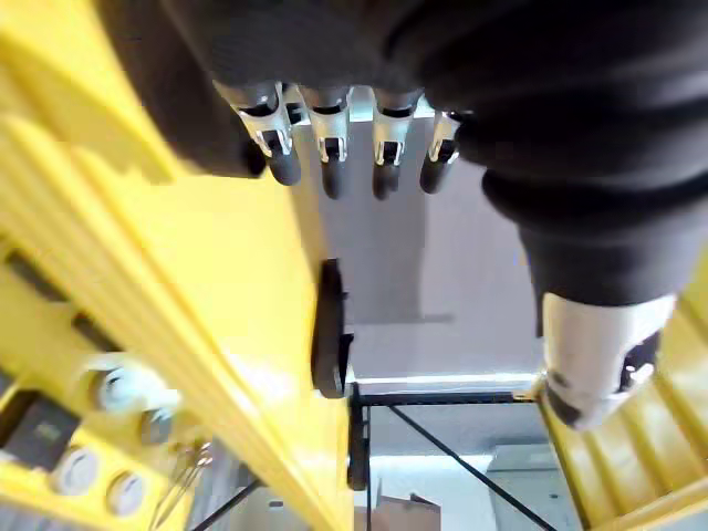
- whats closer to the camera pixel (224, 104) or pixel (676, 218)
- Pixel (676, 218).
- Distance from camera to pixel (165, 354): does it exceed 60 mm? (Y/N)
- Y.
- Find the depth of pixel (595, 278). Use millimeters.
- 69 mm.
